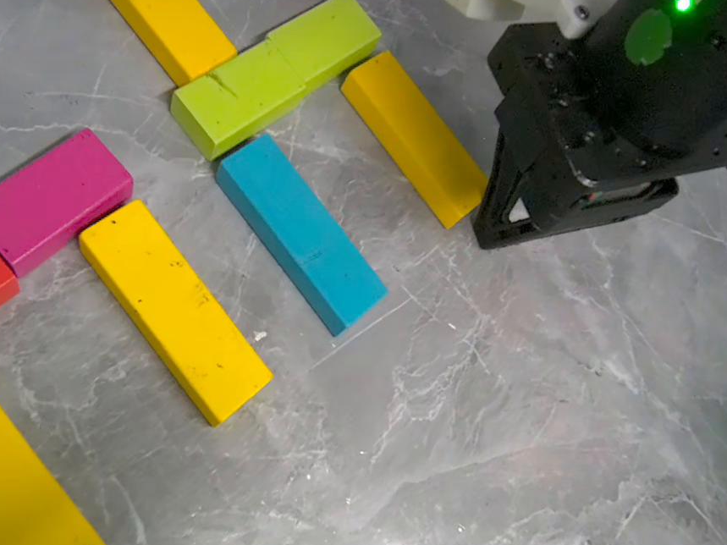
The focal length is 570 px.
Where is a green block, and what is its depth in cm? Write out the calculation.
Position in the image: (331, 35)
Edge pixels: (306, 12), (344, 70)
Span in the image = sqrt((344 - 306)**2 + (70 - 12)**2) = 69 px
Actual span ~ 3.4 cm
Distance from the camera = focal length * actual span / span in the image = 570 * 3.4 / 69 = 28.1 cm
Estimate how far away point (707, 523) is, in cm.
29.8
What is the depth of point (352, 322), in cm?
25.3
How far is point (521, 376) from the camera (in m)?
0.287
